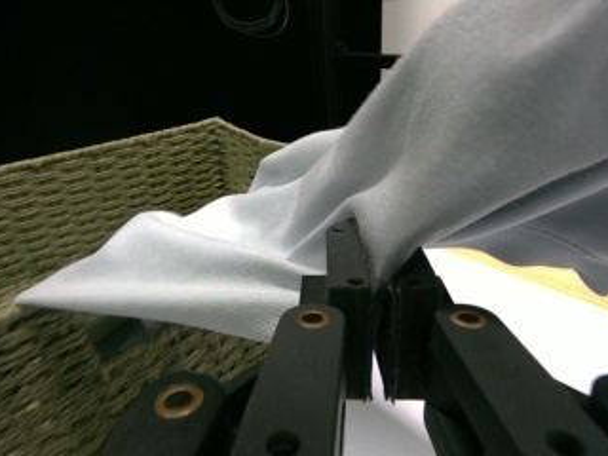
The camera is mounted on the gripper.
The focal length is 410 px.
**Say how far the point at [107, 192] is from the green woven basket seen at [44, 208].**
Roughly 5.6 centimeters

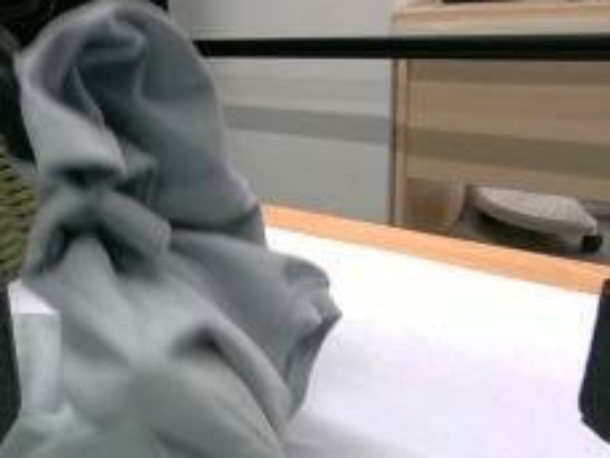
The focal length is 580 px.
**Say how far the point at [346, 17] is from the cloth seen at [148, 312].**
Roughly 140.4 centimeters

